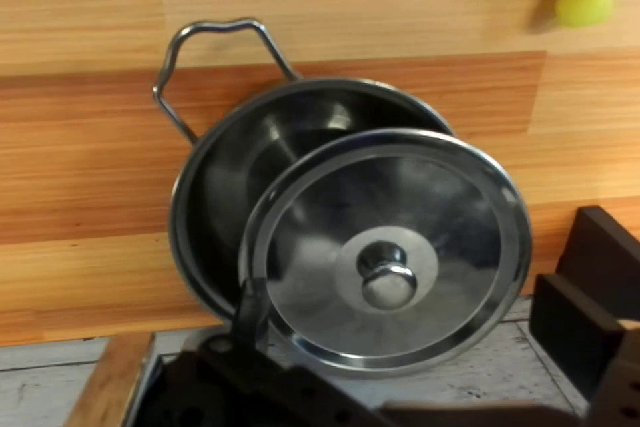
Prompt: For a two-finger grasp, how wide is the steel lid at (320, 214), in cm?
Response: Around 9 cm across.

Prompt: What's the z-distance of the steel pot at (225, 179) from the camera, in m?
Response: The depth is 0.16 m.

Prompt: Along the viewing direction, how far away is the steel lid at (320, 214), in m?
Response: Around 0.15 m.

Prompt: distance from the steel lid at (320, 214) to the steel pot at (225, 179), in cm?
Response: Around 4 cm, point to point.

